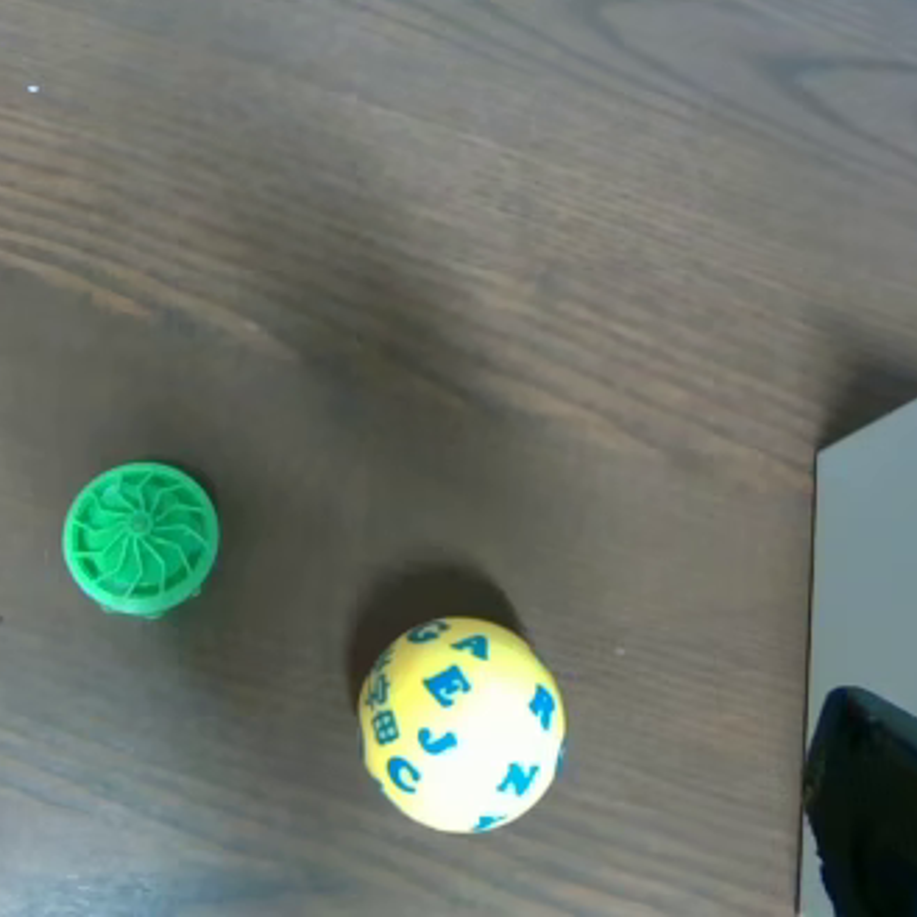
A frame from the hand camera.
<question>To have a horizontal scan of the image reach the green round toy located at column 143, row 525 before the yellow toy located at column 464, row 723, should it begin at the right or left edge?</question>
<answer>left</answer>
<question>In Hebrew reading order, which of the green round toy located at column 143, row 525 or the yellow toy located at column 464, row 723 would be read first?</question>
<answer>the yellow toy</answer>
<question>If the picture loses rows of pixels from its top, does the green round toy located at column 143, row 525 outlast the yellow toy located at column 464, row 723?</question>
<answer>no</answer>
